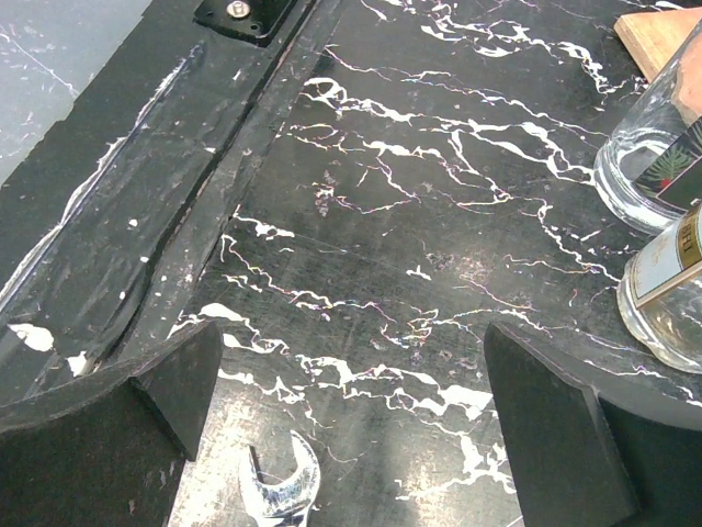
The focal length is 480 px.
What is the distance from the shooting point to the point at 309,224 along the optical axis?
326 millimetres

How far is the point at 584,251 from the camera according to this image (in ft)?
1.066

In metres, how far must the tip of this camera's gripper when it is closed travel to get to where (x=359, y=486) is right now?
0.146

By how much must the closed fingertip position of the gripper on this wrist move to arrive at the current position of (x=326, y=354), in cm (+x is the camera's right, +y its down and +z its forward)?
(-1.5, 3.4, 13.8)

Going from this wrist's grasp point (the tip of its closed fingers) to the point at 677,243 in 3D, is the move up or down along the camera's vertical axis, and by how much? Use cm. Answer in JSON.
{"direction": "up", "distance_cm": 3.2}

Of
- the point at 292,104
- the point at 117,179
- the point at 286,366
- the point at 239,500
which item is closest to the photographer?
the point at 239,500

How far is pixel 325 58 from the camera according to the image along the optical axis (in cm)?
39.7

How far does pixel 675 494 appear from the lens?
2.38 inches

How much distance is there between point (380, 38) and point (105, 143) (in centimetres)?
23.8

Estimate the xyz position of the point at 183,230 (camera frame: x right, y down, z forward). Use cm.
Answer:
(-11.4, -2.3, 32.5)

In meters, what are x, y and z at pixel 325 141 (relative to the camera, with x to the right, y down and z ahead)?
(-0.019, -0.092, 0.358)

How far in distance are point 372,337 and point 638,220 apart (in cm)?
20.3

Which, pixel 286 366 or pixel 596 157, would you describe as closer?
pixel 286 366

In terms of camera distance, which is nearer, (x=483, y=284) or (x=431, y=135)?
(x=483, y=284)

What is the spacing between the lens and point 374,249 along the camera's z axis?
1.048 ft

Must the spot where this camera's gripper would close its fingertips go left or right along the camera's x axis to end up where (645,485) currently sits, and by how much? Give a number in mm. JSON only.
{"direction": "right", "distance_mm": 42}

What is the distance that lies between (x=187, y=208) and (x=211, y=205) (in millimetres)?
17

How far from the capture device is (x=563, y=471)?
93 millimetres

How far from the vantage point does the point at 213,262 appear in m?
0.311

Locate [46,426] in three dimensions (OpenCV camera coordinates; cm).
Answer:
(-4.4, 2.4, 6.9)

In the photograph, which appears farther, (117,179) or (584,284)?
(117,179)

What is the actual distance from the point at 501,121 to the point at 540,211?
0.085 metres

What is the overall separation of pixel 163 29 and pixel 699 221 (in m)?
0.413

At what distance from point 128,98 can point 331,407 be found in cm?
27.9

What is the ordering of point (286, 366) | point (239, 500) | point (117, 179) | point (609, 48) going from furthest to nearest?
point (609, 48), point (117, 179), point (286, 366), point (239, 500)

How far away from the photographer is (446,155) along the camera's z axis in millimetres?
357

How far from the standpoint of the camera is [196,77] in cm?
38.4
